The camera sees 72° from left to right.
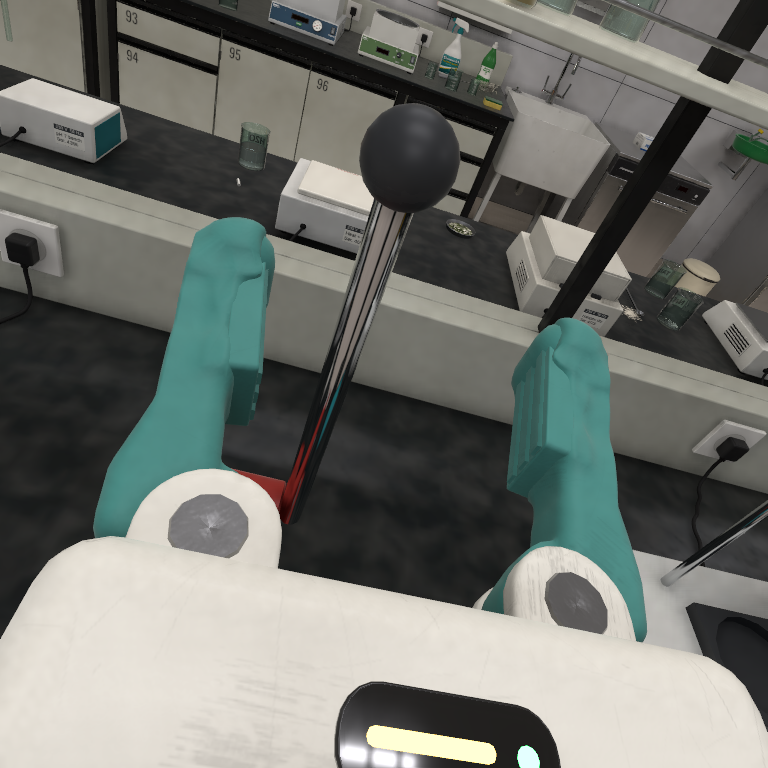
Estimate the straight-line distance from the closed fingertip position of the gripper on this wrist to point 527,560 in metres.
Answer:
0.065

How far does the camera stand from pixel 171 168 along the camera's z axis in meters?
1.242

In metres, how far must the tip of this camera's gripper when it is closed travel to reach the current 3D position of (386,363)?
0.737

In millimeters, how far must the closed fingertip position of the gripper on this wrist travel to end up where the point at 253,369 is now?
47

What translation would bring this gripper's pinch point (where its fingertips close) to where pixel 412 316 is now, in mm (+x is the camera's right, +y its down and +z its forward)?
(39, -85, 673)

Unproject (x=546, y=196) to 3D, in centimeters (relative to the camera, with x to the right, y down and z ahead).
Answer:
(109.9, -126.8, 354.5)

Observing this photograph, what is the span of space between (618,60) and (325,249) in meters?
0.782

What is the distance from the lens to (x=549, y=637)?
0.171 feet

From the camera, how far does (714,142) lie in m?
3.402

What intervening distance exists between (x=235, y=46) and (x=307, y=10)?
0.399 meters

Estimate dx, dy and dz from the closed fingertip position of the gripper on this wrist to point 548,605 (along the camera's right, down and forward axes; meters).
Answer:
(0.017, 0.047, -0.051)

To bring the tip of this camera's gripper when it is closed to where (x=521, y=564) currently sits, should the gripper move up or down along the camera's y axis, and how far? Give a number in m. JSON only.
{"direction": "down", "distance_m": 0.042}

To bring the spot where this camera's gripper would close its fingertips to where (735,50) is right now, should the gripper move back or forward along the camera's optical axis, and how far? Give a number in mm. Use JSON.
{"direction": "forward", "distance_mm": 355}

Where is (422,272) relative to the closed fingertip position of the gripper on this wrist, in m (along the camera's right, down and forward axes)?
(0.087, -0.247, 1.121)

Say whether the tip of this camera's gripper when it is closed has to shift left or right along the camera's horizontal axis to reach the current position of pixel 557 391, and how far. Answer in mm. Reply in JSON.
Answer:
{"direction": "right", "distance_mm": 30}

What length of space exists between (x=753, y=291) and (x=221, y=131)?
11.260 ft

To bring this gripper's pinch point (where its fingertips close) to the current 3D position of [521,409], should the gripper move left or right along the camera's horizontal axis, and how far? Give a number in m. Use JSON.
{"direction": "right", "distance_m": 0.026}

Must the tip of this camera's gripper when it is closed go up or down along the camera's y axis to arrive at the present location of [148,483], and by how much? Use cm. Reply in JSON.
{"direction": "down", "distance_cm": 3.0}

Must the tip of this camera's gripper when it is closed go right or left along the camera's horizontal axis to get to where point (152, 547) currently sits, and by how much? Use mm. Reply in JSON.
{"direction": "left", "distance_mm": 26}

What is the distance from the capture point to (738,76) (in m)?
3.154
